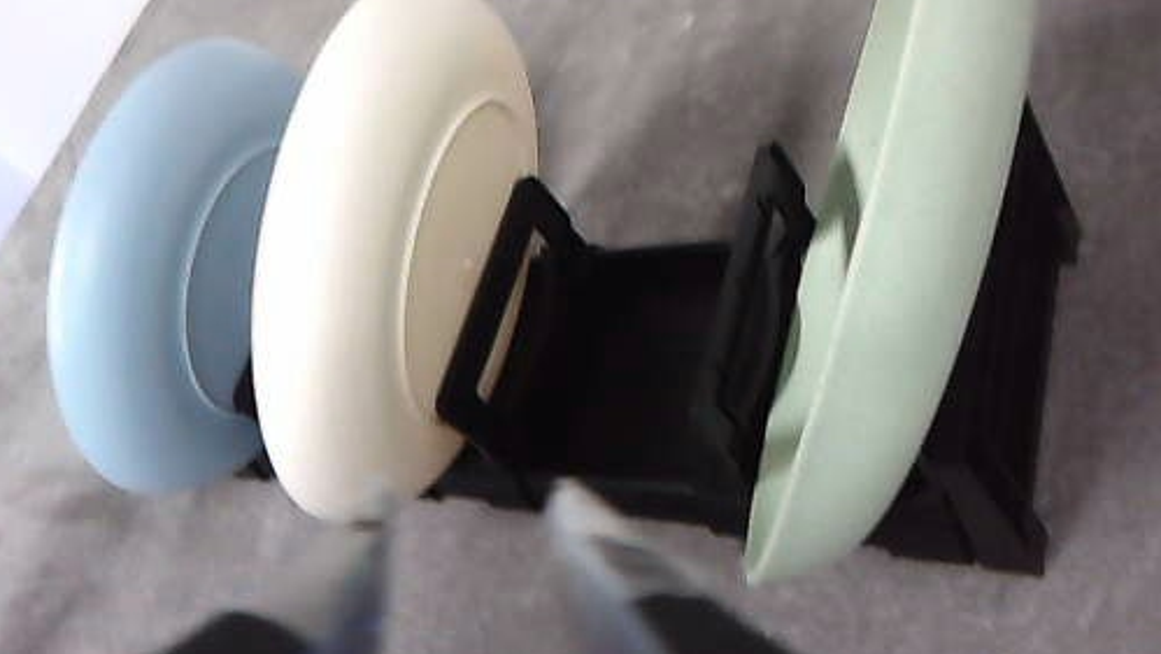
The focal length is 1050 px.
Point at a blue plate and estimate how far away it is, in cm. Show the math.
Pixel: (159, 231)
Opposite edges: (140, 489), (189, 45)
Apparent size = √((189 - 140)² + (489 - 45)²) = 447 px
Real size ≈ 17.6 cm
Depth = focal length × real size / apparent size = 1050 × 17.6 / 447 = 41.3 cm
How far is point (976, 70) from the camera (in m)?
0.195
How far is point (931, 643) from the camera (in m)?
0.306
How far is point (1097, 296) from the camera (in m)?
0.330
